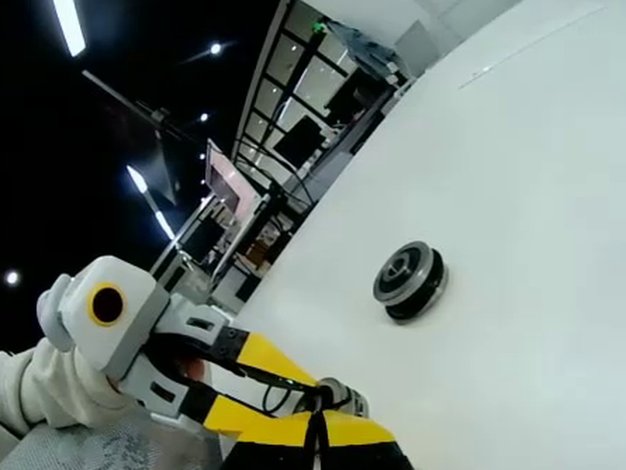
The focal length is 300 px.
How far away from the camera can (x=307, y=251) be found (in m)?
0.486

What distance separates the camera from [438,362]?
11.1cm

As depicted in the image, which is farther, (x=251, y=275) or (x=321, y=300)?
(x=251, y=275)

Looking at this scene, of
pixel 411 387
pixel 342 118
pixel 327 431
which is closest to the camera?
pixel 327 431

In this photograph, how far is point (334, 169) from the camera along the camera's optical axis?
92.79 inches

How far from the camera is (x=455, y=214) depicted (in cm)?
18.4

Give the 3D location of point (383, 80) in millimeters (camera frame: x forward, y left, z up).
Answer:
(2313, -606, 1362)

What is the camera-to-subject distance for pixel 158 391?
0.473 ft

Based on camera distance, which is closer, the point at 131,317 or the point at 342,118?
the point at 131,317

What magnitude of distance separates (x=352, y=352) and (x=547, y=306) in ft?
0.398

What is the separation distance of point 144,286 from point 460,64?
71.8 centimetres

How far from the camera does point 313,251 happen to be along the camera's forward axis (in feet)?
1.495

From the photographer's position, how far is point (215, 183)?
99.5cm

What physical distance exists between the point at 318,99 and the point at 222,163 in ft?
11.977

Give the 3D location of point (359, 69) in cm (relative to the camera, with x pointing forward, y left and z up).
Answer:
(292.1, -50.9, 184.9)

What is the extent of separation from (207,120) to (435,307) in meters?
4.734

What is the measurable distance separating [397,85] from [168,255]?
17.168 ft

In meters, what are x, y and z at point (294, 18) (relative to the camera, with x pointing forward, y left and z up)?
(3.075, 0.218, 2.787)

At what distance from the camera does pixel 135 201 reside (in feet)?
12.871

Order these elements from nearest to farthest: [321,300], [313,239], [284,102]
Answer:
1. [321,300]
2. [313,239]
3. [284,102]

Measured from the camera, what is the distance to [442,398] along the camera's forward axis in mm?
95

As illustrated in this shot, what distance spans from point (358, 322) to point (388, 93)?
2.536 metres

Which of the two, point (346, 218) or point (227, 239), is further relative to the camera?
point (227, 239)
